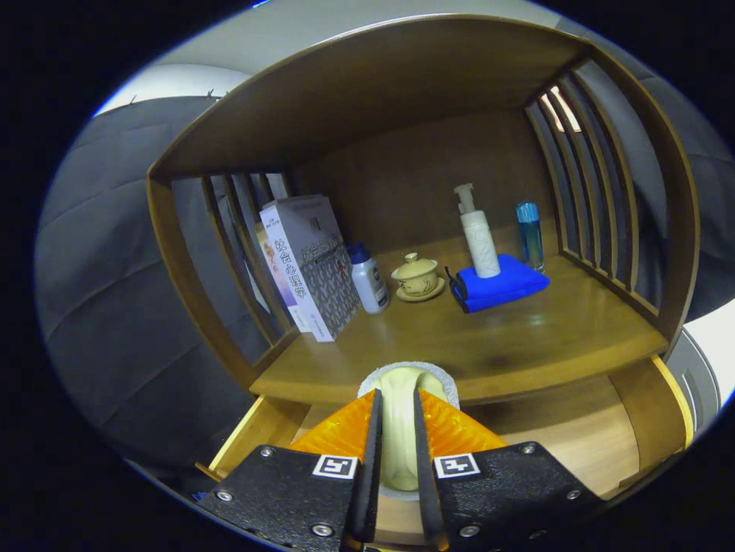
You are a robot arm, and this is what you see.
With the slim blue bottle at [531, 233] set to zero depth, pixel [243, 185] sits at 0.057 metres.
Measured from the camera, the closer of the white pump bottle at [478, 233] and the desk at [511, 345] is the desk.
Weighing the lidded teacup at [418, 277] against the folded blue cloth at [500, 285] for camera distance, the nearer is the folded blue cloth.
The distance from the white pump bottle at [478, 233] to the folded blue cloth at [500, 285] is 0.107 metres.
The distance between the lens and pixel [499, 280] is 0.350 metres.
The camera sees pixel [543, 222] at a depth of 0.402 metres.
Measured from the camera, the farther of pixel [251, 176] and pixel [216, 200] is pixel [251, 176].
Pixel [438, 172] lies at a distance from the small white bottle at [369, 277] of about 0.268 metres.
